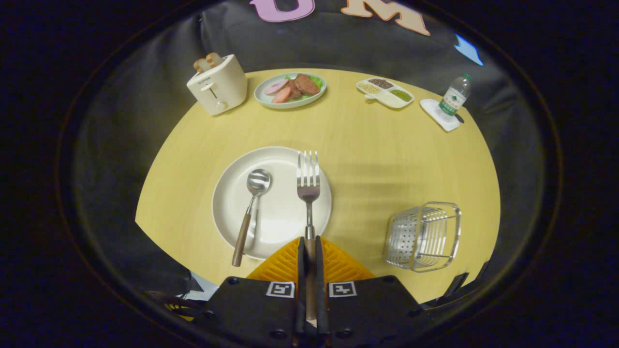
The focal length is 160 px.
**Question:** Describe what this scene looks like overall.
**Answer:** A pale yellow table is set out with dining and kitchen items, including a toaster, a plate of food, a divided dish, a bottle and a metal wire basket. In the foreground, a gripper holds a fork over a round white plate that has a spoon on it. Dark material surrounds the table, with colorful letters along the top.

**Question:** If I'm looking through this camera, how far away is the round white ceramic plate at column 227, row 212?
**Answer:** ~9.9 inches

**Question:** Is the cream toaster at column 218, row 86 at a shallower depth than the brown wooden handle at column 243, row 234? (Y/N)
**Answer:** N

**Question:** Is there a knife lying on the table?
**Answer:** No, I don't see a knife on the table.

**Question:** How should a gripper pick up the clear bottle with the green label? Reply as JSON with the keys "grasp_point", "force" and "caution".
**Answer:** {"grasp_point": "around the middle of the body", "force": "gentle", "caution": "keep it upright and avoid squeezing the thin plastic"}

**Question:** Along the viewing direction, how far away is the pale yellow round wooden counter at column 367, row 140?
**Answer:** ~12.3 inches

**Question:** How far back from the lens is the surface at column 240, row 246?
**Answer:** ~7.8 inches

